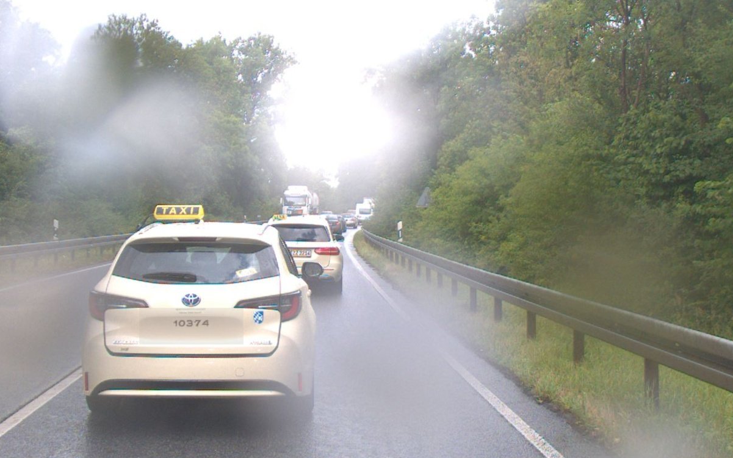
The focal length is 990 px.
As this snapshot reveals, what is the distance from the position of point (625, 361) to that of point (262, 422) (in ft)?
14.5

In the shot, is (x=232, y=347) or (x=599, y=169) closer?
(x=232, y=347)

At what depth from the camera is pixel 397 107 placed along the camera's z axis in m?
56.7

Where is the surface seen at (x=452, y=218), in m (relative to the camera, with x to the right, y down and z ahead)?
(2.69, -0.33, 31.31)

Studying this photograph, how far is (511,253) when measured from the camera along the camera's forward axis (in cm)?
2392

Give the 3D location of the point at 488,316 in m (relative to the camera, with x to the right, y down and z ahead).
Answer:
(1.74, 1.19, 14.30)

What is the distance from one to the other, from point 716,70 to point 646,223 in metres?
3.70

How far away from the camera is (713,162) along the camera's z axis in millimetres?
17189

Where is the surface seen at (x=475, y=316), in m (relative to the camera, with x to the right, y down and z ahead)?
(1.55, 1.19, 14.31)

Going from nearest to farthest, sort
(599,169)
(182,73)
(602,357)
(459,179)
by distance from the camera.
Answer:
(602,357), (599,169), (459,179), (182,73)

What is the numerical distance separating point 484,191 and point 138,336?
24403mm

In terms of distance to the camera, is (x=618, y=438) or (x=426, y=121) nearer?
(x=618, y=438)

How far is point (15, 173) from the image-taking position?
32540 millimetres

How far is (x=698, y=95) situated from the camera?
17.3 metres

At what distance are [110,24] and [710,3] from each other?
166 feet

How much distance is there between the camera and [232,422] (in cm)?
663

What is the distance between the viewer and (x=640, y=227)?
57.8ft

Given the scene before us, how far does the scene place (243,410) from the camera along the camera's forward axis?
7.29m

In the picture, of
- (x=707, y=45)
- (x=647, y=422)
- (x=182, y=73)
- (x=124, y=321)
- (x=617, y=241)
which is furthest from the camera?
(x=182, y=73)

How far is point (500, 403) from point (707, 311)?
309 inches

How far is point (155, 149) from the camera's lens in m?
58.3

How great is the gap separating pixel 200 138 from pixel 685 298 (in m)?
48.3

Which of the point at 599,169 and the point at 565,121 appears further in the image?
the point at 565,121
